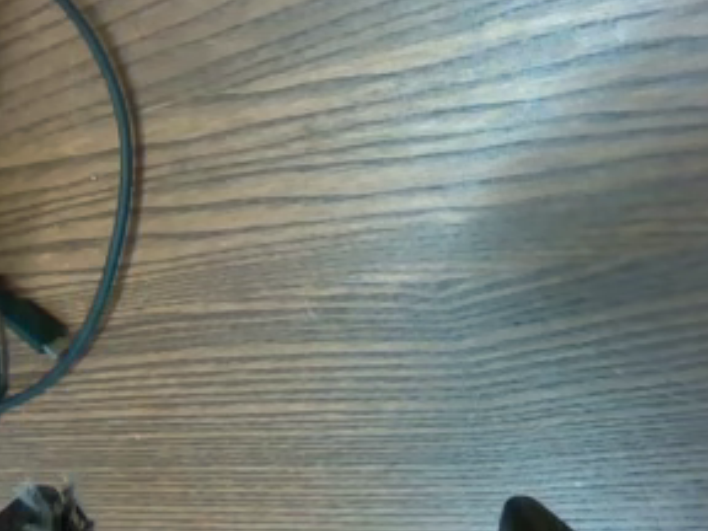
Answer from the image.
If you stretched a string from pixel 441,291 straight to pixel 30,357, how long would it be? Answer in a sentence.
I get 16.7 cm.
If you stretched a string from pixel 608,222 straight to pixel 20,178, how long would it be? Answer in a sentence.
I get 20.7 cm.
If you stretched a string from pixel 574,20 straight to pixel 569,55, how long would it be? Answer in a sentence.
I get 0.9 cm.
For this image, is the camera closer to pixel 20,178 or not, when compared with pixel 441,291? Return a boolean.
false
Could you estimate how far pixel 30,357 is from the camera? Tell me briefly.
Estimated at 30.8 cm.
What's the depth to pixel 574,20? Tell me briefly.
Close to 22.4 cm.
